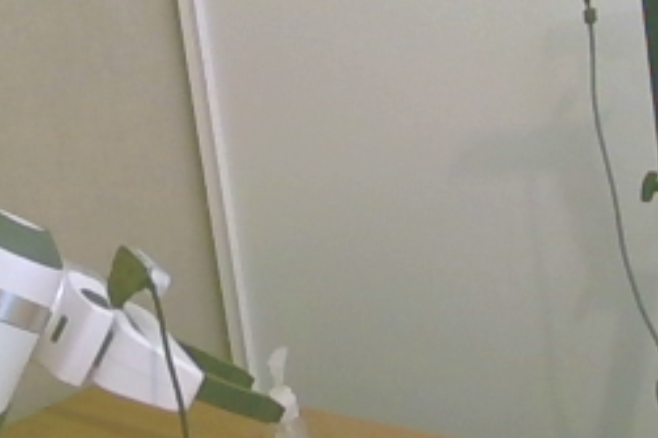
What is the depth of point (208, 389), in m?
0.835
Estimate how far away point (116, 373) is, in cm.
76.7
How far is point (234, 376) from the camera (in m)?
0.937
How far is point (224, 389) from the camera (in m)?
0.843
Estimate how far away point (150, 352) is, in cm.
76.8
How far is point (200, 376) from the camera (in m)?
0.827
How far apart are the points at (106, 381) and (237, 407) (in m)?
0.131
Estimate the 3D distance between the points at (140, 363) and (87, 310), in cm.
5.5
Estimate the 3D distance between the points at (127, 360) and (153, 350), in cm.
2.1
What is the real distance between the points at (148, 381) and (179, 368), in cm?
2.5
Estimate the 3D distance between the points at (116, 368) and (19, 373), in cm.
7.7
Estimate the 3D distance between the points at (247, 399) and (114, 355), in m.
0.139
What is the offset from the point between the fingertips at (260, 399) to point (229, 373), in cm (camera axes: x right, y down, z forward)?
-2.9, -2.1, 2.3
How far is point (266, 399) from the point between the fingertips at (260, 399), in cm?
4.8
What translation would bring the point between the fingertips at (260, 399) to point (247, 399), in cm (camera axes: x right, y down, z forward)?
-1.0, -0.8, -5.6
